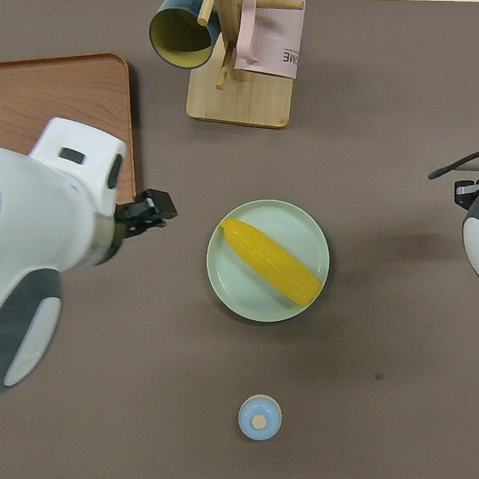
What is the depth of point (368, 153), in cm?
87.2
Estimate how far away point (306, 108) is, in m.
0.876
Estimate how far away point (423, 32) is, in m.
0.886
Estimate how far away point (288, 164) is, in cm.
87.0
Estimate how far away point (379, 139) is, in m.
0.874
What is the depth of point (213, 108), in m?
0.860
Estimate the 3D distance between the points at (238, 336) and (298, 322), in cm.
9.4
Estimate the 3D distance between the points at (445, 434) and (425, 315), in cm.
17.9
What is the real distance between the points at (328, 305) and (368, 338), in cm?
7.9
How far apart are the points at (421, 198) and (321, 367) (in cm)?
30.4
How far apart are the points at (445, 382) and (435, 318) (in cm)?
9.9
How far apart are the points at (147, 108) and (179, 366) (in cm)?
40.9
